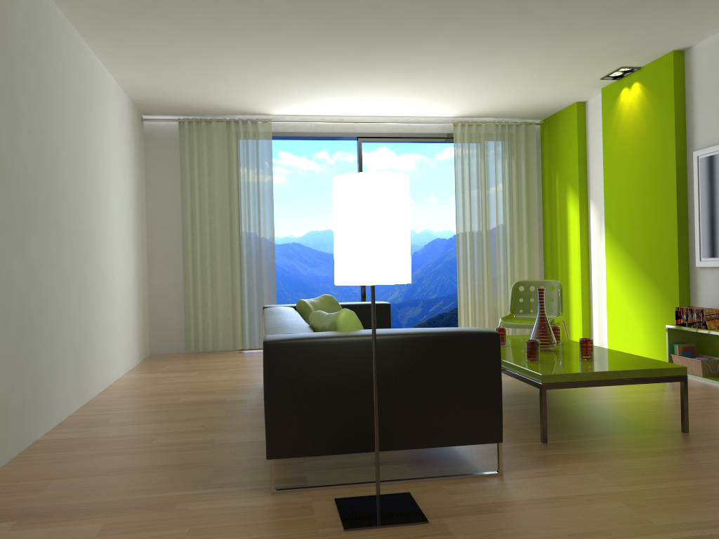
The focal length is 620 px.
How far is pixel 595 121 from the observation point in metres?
6.56

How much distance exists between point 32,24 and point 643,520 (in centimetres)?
390

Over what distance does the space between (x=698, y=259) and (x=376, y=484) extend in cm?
389

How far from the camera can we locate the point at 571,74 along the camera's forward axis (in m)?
5.74

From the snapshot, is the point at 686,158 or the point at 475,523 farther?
the point at 686,158

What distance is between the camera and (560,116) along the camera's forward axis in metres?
7.09

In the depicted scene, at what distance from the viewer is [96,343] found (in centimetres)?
471

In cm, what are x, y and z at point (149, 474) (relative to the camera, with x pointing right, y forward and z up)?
(-95, 281, -93)

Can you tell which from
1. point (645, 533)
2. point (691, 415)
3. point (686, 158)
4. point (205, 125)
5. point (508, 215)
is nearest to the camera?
point (645, 533)

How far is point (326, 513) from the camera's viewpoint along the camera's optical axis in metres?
2.31

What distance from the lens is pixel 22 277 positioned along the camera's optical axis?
3.29 meters

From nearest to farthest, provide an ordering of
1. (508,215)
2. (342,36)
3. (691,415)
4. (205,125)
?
(691,415), (342,36), (205,125), (508,215)

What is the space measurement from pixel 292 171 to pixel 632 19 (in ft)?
31.0

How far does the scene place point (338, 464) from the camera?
2.89 meters

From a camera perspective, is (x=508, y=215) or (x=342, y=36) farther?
(x=508, y=215)

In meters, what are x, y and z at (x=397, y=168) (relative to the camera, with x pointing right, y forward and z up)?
(0.82, 13.54, 2.21)

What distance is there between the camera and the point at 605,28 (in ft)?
15.2

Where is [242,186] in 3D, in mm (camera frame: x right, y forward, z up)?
(-1299, 6921, 925)

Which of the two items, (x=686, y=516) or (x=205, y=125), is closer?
(x=686, y=516)

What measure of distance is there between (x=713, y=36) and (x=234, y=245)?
16.0ft

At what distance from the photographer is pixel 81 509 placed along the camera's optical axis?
2.41 meters

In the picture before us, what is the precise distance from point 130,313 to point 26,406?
2.70m

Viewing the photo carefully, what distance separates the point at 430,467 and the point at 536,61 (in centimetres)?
388
